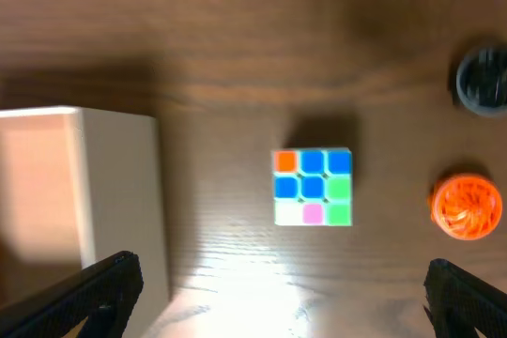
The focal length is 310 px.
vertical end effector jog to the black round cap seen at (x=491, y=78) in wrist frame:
3.7 cm up
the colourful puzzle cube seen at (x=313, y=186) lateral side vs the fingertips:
right
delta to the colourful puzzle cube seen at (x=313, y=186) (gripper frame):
2.3 cm right; 3.3 cm down; 12.5 cm forward
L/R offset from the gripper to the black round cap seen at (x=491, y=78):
16.4 cm right
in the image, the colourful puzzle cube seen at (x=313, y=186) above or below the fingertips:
above
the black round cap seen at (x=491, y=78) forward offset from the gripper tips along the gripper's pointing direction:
17.3 cm
